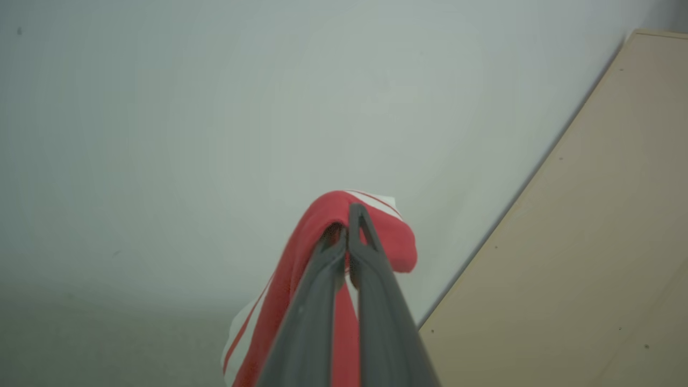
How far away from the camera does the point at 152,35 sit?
0.32 meters

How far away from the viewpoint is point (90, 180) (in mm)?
345

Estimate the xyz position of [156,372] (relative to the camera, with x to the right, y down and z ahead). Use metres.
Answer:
(-0.210, 0.188, 0.279)

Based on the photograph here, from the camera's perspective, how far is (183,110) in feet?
1.21

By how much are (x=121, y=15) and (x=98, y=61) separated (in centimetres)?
6.3

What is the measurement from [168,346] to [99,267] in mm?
200

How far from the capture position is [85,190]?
34.7 cm

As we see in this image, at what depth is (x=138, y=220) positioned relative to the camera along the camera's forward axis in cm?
40.2

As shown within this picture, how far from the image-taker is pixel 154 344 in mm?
310

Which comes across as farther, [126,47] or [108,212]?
[108,212]

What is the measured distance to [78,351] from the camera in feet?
0.81

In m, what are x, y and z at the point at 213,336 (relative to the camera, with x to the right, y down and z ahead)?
(-0.196, 0.196, 0.382)

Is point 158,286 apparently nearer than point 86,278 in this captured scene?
No

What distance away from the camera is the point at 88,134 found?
32.5cm

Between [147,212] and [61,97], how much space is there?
7.25 inches

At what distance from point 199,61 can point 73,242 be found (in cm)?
32.3

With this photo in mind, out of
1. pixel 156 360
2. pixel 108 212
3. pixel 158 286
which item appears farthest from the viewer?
pixel 158 286

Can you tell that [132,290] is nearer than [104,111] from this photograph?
No

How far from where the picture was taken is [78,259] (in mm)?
375

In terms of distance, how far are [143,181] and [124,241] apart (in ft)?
0.35

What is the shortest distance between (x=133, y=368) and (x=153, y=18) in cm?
41.7

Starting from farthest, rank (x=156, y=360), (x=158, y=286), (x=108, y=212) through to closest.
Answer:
(x=158, y=286) → (x=108, y=212) → (x=156, y=360)

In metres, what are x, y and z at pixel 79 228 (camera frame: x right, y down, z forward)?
(-0.387, 0.034, 0.361)
